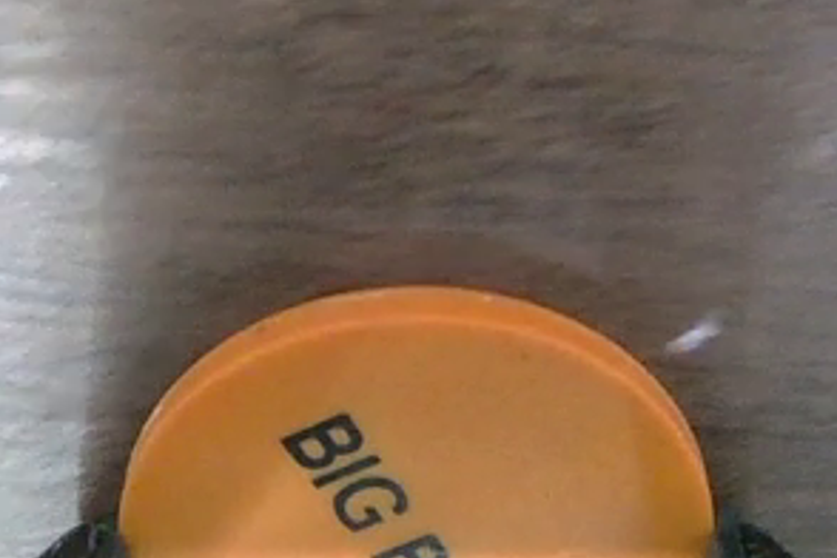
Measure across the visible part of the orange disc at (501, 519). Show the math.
Actual size ≈ 4.6 cm
Edges: (123, 519), (710, 519)
Apparent size = 710 - 123 = 587 px
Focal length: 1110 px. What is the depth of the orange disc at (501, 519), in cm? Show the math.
Depth = focal length * actual size / apparent size = 1110 * 4.6 / 587 = 8.7 cm
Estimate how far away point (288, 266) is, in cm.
8.2
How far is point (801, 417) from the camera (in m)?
0.088
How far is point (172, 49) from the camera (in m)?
0.074
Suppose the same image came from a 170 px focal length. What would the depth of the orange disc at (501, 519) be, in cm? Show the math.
Depth = focal length * actual size / apparent size = 170 * 4.6 / 587 = 1.3 cm
